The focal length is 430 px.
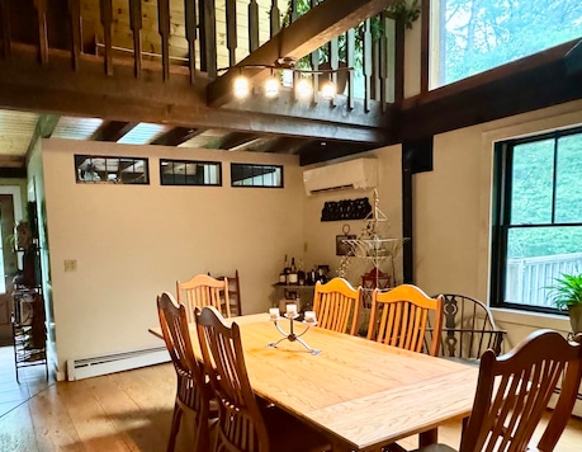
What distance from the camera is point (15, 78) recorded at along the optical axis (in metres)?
2.40

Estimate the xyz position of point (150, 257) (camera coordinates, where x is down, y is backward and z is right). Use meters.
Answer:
(0.33, -4.48, -1.50)

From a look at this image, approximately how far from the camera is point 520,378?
4.30 ft

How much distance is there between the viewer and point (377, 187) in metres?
4.56

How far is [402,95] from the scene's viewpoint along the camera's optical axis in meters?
4.26

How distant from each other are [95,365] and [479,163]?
394 cm

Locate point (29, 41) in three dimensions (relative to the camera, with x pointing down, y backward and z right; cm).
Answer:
(-129, -297, -183)

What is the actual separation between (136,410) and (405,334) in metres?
2.16

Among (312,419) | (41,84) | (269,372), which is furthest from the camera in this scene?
(41,84)

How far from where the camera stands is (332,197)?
5114 mm

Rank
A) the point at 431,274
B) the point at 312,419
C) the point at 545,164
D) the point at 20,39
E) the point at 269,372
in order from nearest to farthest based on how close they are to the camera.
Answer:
the point at 312,419, the point at 269,372, the point at 20,39, the point at 545,164, the point at 431,274

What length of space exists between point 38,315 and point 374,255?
3.55 metres

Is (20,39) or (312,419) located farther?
(20,39)

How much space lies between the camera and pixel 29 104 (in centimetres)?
248

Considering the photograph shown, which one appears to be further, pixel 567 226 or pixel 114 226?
pixel 114 226

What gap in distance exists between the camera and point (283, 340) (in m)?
2.57

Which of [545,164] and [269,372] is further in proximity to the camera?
[545,164]

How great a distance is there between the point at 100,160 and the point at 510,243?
376cm

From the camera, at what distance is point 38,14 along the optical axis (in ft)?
7.66

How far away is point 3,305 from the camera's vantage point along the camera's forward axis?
554 cm

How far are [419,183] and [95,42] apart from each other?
291 centimetres

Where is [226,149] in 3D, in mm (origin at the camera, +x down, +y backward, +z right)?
(-881, -5072, -761)

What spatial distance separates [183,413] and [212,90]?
6.97 feet
